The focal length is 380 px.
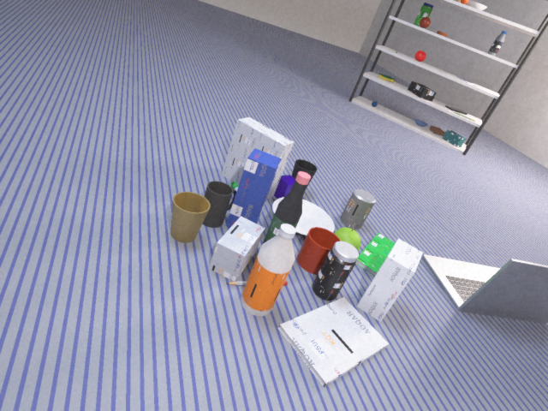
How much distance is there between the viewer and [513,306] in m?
1.027

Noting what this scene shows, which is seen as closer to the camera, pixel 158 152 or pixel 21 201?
pixel 21 201

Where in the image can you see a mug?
[313, 252]

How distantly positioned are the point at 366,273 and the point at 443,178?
113.8 cm

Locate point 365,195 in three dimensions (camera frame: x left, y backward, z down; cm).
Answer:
(-27.9, -116.9, -3.0)

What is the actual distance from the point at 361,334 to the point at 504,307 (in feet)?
1.582

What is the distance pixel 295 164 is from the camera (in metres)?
1.215

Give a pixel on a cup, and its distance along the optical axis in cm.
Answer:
[187,220], 84.3 cm

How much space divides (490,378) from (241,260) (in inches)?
24.02

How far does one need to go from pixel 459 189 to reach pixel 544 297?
0.935 metres

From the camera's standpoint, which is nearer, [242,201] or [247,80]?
[242,201]

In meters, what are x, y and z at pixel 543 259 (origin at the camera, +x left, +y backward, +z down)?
(-1.048, -1.489, 0.212)

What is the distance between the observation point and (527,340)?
101.0 cm

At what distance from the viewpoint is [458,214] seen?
62.76 inches

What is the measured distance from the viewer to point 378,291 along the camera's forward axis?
858 mm

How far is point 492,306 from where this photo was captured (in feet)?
3.335

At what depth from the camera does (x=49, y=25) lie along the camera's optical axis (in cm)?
191.4

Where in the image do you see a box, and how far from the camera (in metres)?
(236, 248), 0.810 metres

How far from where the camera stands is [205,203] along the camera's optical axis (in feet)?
2.933

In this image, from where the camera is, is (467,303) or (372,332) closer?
(372,332)
